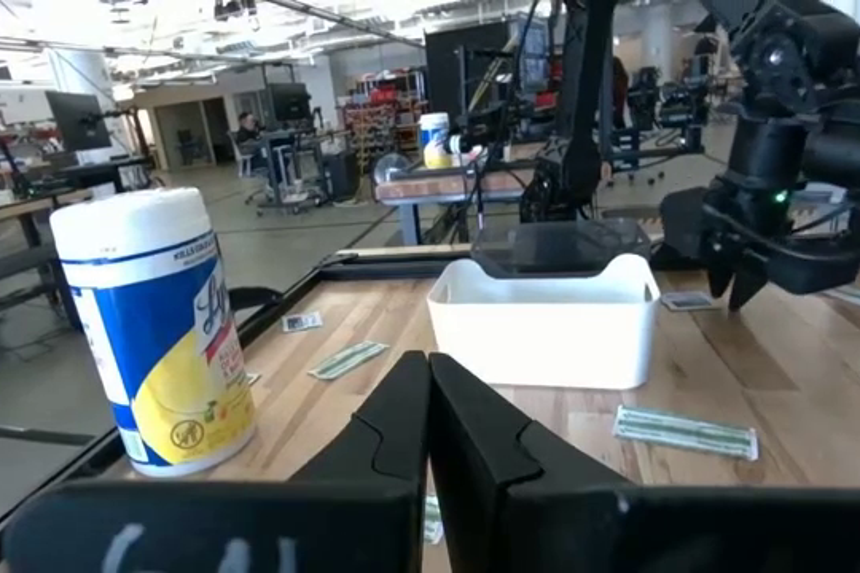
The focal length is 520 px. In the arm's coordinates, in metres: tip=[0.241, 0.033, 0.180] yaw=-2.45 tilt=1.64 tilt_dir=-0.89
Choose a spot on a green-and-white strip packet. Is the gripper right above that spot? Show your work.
Green-and-white strip packet: at (644, 424)
Spot straight below the gripper: below the picture
Error right in the picture ~ 0.163 m
Error up in the picture ~ 0.242 m
Picture right, in the arm's axes = (cos(yaw), sin(yaw)) = (cos(-2.45), sin(-2.45)) = (-0.770, -0.638)
Picture up, in the arm's axes = (-sin(yaw), cos(yaw)) = (0.638, -0.770)
Move = error right * picture right + error up * picture up = 0.163 * (-0.770, -0.638) + 0.242 * (0.638, -0.770) = (0.029, -0.290) m
Goal = tip + move = (0.241, 0.033) + (0.029, -0.290) = (0.270, -0.257) m
Length of the move = sqrt(0.029**2 + (-0.290)**2) = 0.291 m
Lined up (within 0.02 m)? 0.291 >= 0.02, so no
